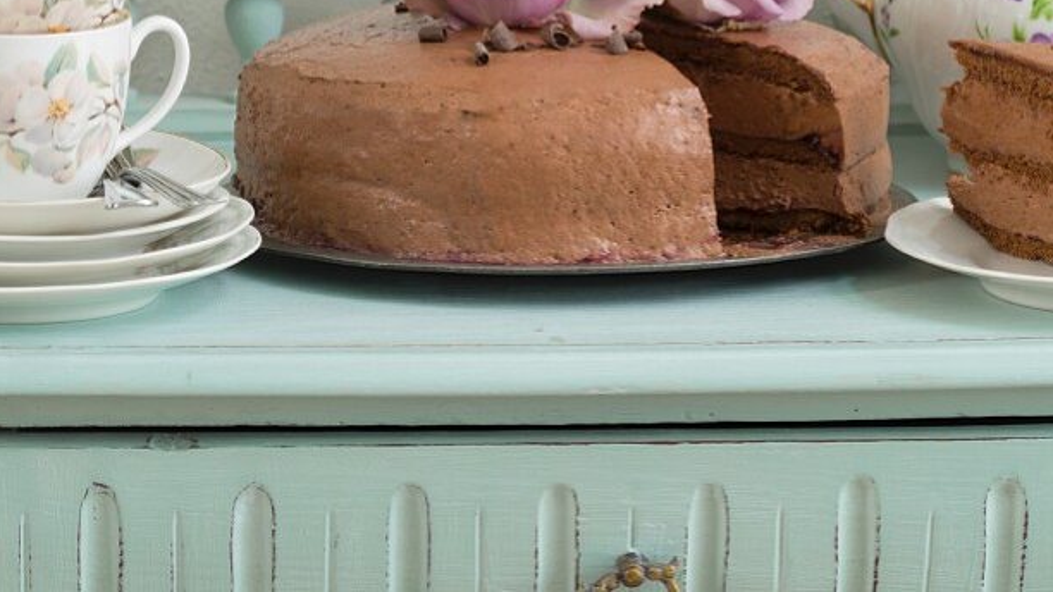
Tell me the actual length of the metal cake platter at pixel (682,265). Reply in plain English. End to end, the metal cake platter at pixel (682,265) spans about 22.5 cm.
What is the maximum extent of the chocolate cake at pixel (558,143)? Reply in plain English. The true length of the chocolate cake at pixel (558,143), not its pixel size, is 23.1 cm.
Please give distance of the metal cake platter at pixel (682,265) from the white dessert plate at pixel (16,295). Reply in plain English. The actual distance between the metal cake platter at pixel (682,265) and the white dessert plate at pixel (16,295) is close to 23.1 cm.
